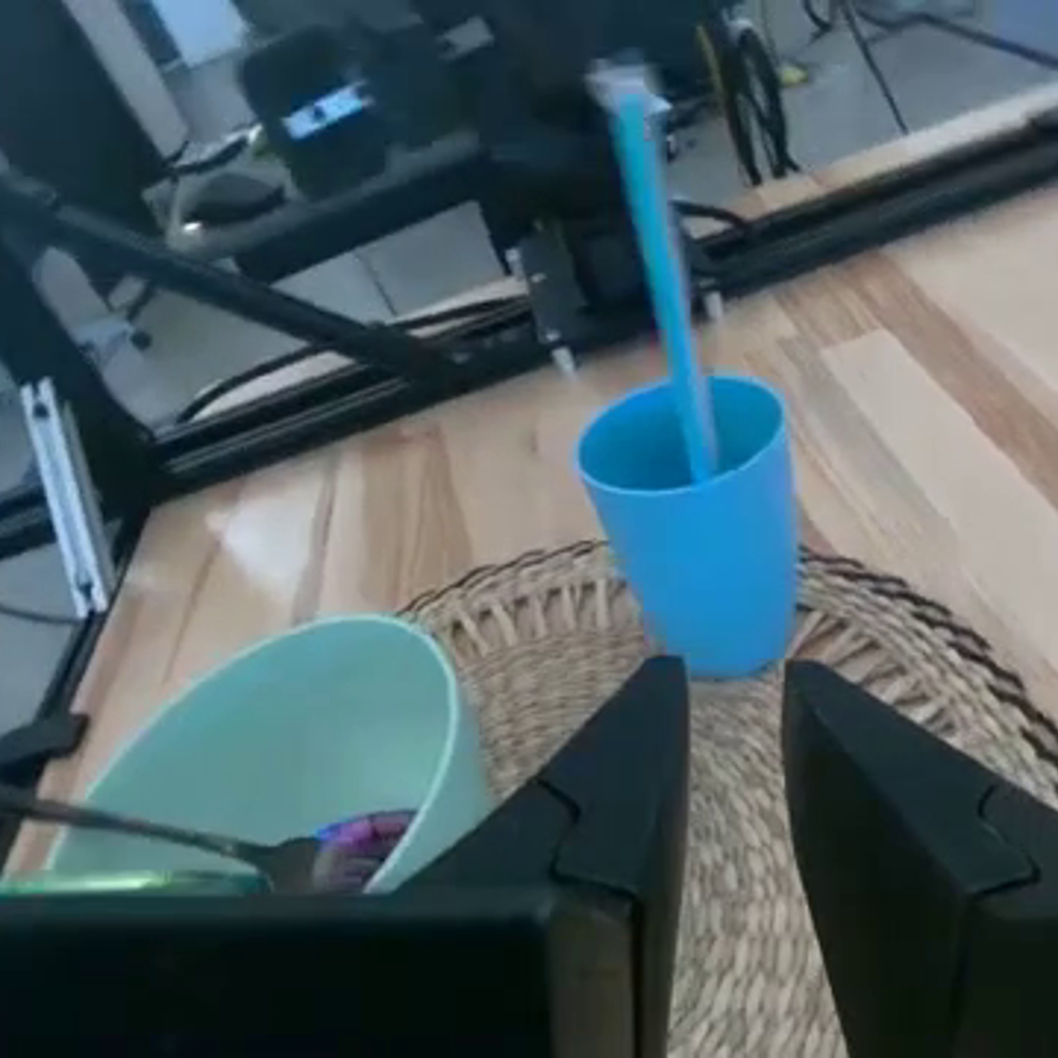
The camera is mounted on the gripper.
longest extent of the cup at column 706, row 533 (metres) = 0.100
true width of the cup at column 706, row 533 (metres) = 0.067
